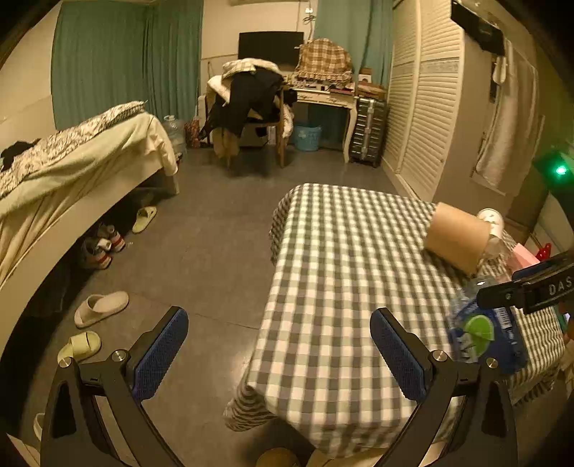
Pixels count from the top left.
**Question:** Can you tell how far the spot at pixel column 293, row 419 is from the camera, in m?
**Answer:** 0.129 metres

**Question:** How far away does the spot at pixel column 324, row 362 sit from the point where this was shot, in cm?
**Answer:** 16.4 centimetres

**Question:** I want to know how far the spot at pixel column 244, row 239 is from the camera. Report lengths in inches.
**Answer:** 43.3 inches

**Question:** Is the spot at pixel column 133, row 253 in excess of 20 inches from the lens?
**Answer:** Yes

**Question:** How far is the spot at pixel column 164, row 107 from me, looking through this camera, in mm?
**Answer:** 2438 millimetres

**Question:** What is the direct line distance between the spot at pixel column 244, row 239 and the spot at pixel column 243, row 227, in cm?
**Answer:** 10.2 centimetres

